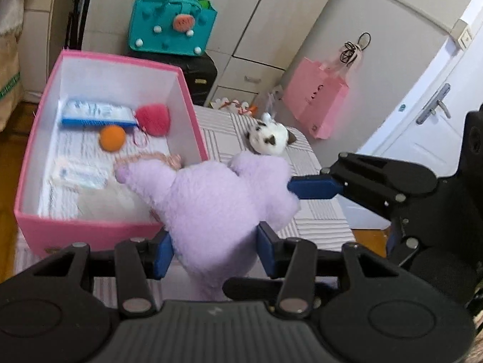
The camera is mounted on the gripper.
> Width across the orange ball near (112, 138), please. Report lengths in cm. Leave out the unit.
4.2
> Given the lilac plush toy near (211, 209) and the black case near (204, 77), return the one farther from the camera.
black case
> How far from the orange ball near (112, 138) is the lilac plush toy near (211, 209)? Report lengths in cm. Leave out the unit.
28.6
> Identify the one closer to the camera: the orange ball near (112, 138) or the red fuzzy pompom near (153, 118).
orange ball
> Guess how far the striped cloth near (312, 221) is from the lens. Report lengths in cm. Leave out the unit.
48.2
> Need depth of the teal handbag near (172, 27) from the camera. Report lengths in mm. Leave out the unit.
850
